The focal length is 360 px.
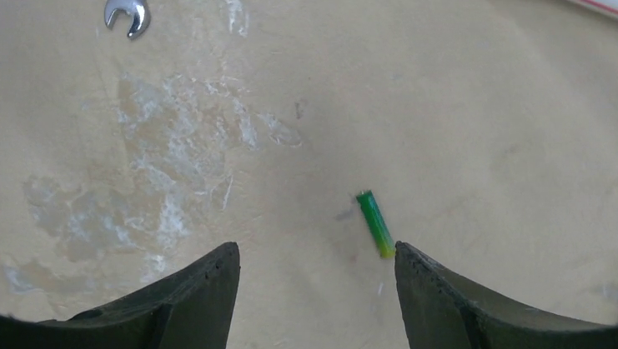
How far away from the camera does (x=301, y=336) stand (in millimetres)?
230

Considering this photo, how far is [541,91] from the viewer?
22.9 centimetres

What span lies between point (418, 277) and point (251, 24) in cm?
18.1

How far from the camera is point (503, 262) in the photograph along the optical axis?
0.232m

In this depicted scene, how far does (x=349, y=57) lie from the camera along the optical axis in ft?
0.741

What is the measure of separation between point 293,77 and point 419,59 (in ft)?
0.263

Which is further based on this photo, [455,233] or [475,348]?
[455,233]

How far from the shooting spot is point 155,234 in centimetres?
22.6

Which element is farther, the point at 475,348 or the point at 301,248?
the point at 301,248

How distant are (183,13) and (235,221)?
0.129m

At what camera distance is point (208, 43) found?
0.733ft

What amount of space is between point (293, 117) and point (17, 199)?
0.176 metres

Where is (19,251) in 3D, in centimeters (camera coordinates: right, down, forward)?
(-17.7, 4.8, 22.5)

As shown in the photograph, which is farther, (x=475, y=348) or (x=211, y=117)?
(x=211, y=117)

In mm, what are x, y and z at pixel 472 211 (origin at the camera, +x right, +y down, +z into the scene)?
(106, 24, 230)

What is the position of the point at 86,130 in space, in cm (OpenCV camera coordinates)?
(-13.5, -2.7, 22.3)

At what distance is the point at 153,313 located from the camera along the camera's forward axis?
73 millimetres

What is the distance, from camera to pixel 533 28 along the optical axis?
22.8 centimetres

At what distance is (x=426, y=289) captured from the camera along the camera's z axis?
10.2 centimetres

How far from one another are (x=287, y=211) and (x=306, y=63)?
0.093 metres

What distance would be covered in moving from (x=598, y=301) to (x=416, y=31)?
0.219 m
